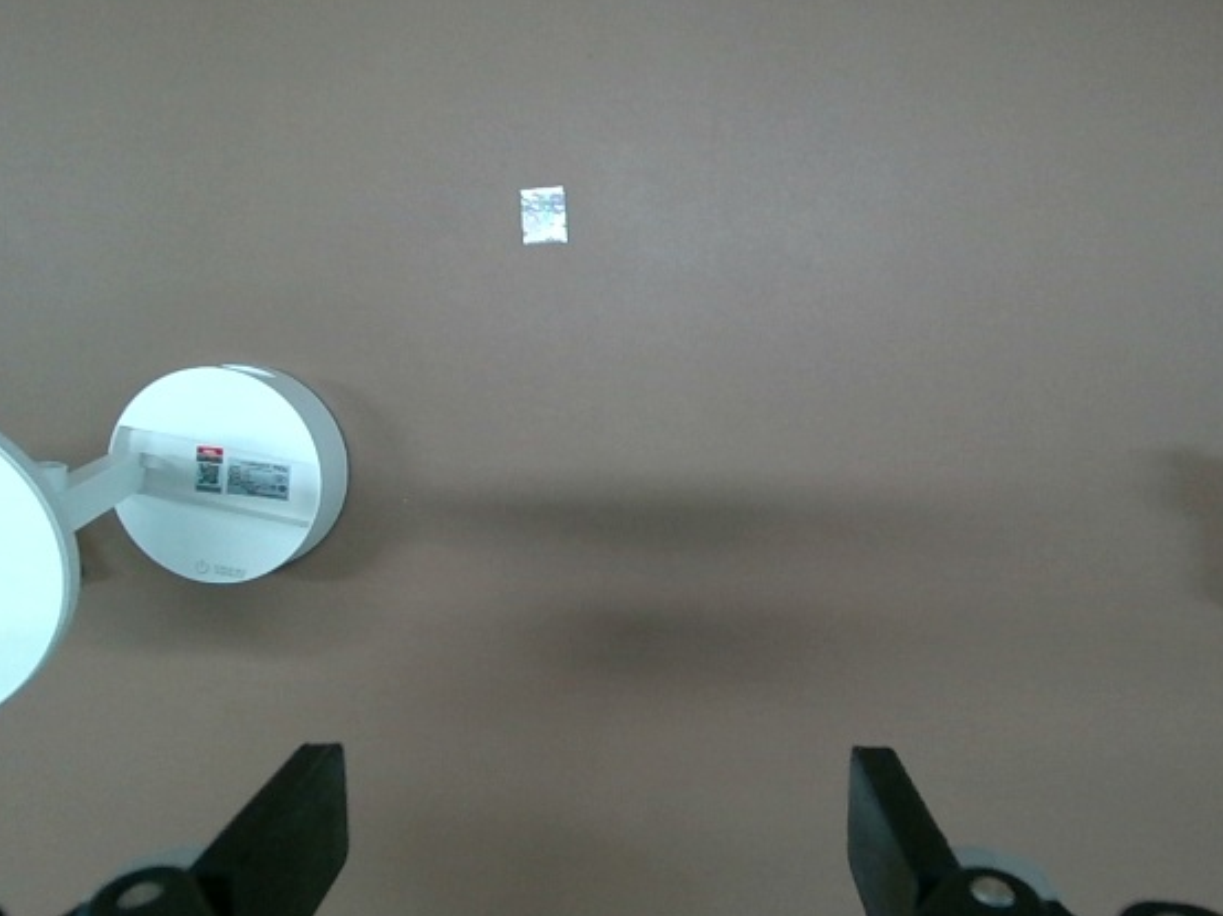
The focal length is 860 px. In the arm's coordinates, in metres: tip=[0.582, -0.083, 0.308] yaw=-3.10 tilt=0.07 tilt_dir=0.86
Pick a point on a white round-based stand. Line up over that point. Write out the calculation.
White round-based stand: at (221, 471)
Going straight down, the gripper lands at: (662, 474)
Error right in the image: about -0.234 m
Error up in the image: about 0.011 m
Image right, in the arm's axes = (cos(yaw), sin(yaw)) = (cos(-3.10), sin(-3.10)) = (-0.999, -0.042)
Image up, in the arm's axes = (-sin(yaw), cos(yaw)) = (0.042, -0.999)
Move = error right * image right + error up * image up = -0.234 * (-0.999, -0.042) + 0.011 * (0.042, -0.999) = (0.234, -0.001) m
Goal = tip + move = (0.582, -0.083) + (0.234, -0.001) = (0.816, -0.084) m
Distance to move = sqrt(0.234^2 + (-0.001)^2) = 0.234 m
Lined up to begin with (within 0.02 m)? 0.234 >= 0.02, so no
